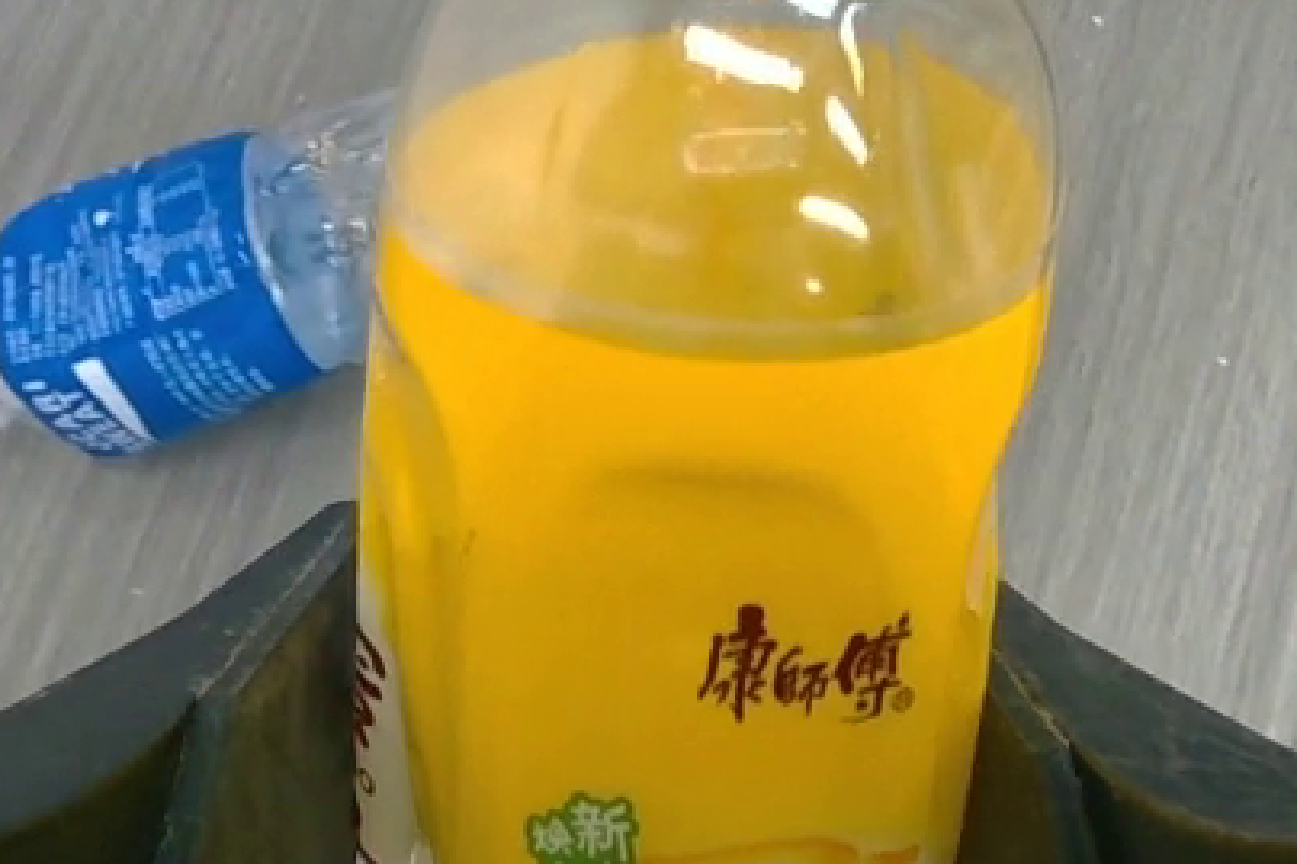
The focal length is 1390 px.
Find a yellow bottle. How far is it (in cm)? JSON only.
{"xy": [717, 213], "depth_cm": 7.4}
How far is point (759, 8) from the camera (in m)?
0.07
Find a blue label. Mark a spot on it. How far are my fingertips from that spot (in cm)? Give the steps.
Where the fingertips would meet: pixel (615, 541), depth ≈ 14.9 cm
Blue label: pixel (139, 332), depth ≈ 31.1 cm
Ahead = object depth − fingertip depth = 31.1 − 14.9 = 16.2 cm
Right of the fingertips ≈ -11.0 cm
Down from the fingertips ≈ -2.7 cm
Straight-line distance = √(ahead² + right² + down²) = √(16.2² + (-11.0)² + (-2.7)²) = 19.8 cm
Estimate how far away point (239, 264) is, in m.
0.31
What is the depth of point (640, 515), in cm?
7.9
